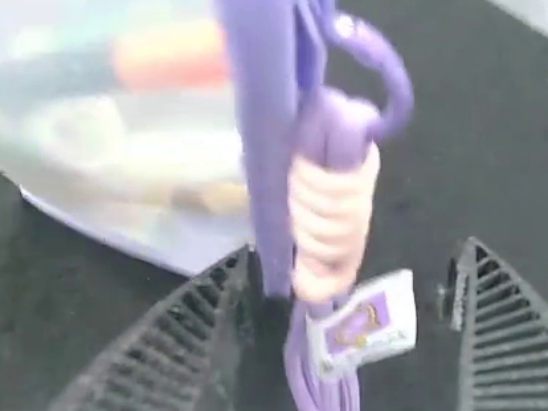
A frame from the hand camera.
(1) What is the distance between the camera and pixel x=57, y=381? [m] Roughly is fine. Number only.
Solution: 0.23
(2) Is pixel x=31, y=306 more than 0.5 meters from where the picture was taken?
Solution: No.
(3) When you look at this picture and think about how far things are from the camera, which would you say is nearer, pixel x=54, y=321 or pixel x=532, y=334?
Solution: pixel x=532, y=334
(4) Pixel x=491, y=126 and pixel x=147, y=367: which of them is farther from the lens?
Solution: pixel x=491, y=126
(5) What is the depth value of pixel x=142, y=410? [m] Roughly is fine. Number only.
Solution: 0.09
